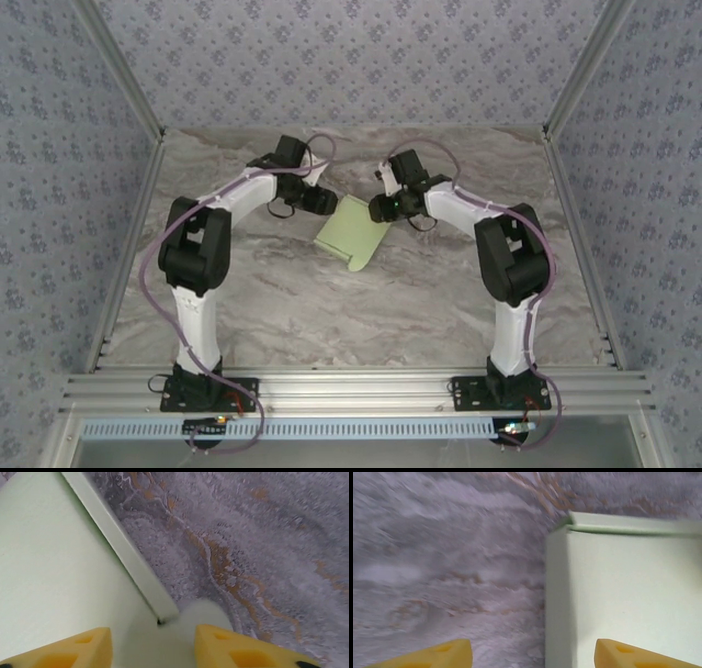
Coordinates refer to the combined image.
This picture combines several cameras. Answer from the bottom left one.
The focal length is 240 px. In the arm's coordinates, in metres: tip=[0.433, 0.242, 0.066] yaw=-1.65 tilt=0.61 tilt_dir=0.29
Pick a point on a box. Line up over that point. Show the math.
Box: pixel (24, 557)
Spot straight below the gripper: (161, 629)
Offset right in the picture ≈ -0.064 m
Offset up in the picture ≈ 0.033 m
Picture right, in the arm's axes = (cos(yaw), sin(yaw)) = (cos(-1.65), sin(-1.65)) = (-0.079, -0.997)
Picture up, in the arm's axes = (-sin(yaw), cos(yaw)) = (0.997, -0.079)
Move = offset right * picture right + offset up * picture up = -0.064 * (-0.079, -0.997) + 0.033 * (0.997, -0.079) = (0.038, 0.061) m
Goal = tip + move = (0.433, 0.242) + (0.038, 0.061) = (0.471, 0.303) m
Length of the move = sqrt(0.038^2 + 0.061^2) = 0.072 m
Lined up before the move (within 0.02 m)? 0.072 >= 0.02, so no
